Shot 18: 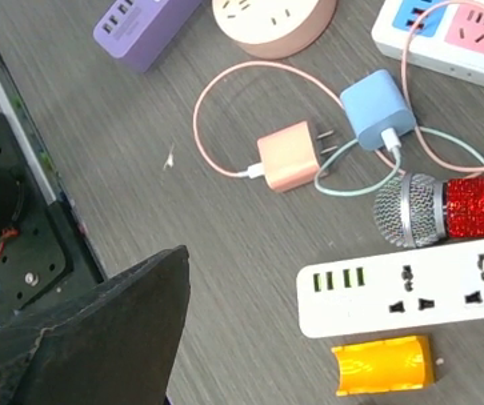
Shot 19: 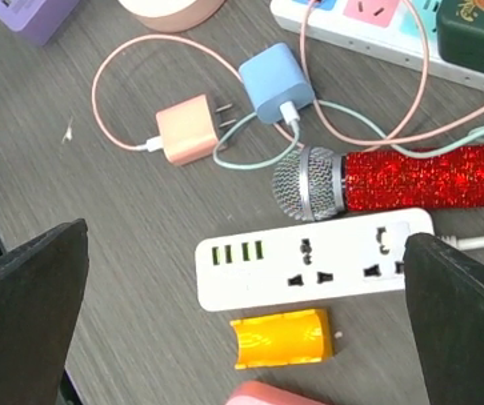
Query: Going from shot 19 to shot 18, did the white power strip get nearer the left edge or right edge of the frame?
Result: right edge
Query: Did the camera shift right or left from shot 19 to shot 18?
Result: left
